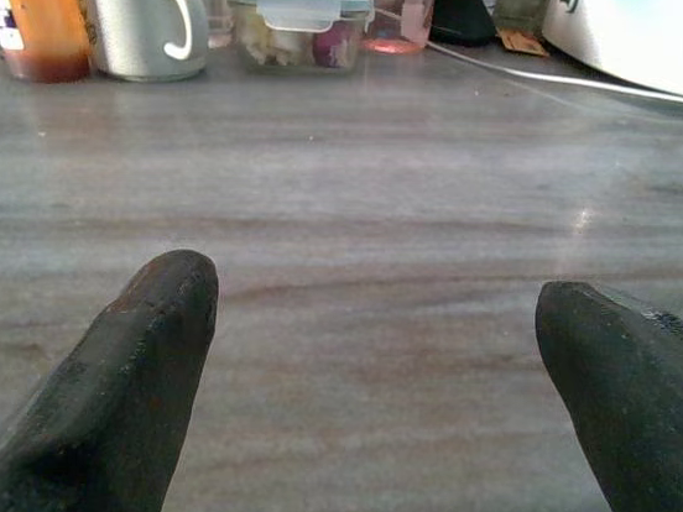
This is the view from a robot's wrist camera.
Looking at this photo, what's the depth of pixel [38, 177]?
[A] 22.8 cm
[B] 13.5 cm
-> A
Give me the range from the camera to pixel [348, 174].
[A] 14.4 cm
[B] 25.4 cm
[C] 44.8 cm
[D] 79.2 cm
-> B
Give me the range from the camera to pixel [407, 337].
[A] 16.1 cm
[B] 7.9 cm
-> A
